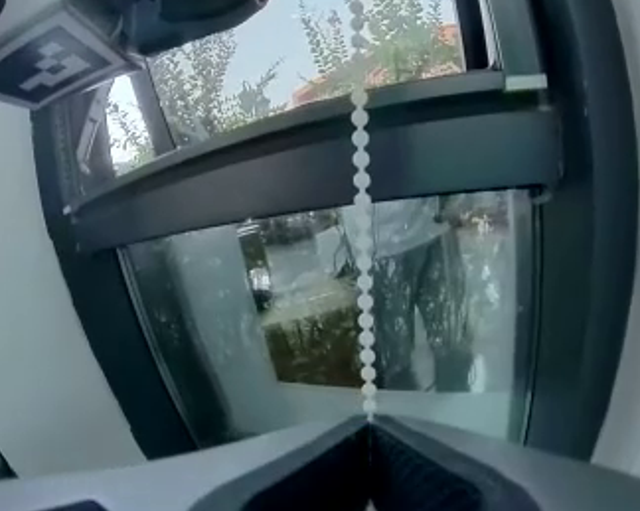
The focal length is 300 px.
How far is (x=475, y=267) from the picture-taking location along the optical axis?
0.356 m

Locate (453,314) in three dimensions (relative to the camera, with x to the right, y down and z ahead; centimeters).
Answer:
(18.9, 8.5, 39.0)

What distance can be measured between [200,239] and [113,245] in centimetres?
16.7

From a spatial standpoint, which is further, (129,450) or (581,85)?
(129,450)

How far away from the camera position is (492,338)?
36.9 cm

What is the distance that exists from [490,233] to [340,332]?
11.58 inches

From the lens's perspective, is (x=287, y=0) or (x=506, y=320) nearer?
(x=506, y=320)

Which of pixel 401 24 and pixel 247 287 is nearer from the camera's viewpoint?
pixel 401 24

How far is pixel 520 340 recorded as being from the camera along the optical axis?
337mm

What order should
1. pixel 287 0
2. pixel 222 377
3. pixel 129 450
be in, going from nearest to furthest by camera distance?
pixel 287 0
pixel 129 450
pixel 222 377

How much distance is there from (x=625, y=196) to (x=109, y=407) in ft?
2.670

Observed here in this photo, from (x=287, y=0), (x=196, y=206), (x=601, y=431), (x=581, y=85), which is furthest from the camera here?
(x=287, y=0)

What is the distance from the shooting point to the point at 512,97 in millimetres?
190

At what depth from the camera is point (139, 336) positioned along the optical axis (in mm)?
598

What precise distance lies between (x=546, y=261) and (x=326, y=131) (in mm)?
255

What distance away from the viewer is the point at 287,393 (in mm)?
605

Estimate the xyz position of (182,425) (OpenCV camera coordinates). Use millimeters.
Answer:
(-341, 399, 641)

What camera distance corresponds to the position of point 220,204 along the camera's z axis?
33.2 centimetres

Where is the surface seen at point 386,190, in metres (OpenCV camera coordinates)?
(0.057, -0.058, 0.253)

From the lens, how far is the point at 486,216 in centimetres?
33.0

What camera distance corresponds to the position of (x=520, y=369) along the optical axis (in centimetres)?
34.4

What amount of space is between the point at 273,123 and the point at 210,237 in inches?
13.96

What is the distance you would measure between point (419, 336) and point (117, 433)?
62.8 cm
